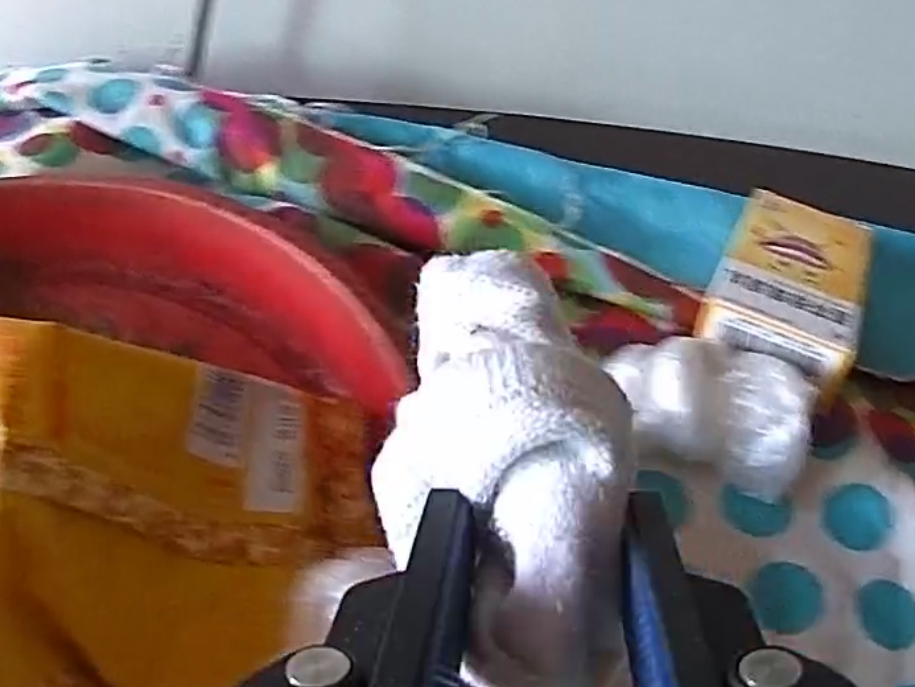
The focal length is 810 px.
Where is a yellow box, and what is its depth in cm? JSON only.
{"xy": [792, 280], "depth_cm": 27.4}
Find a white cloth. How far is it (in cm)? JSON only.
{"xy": [514, 418], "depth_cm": 11.3}
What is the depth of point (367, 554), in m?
0.167
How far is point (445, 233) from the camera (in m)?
0.307
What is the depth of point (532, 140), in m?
0.390
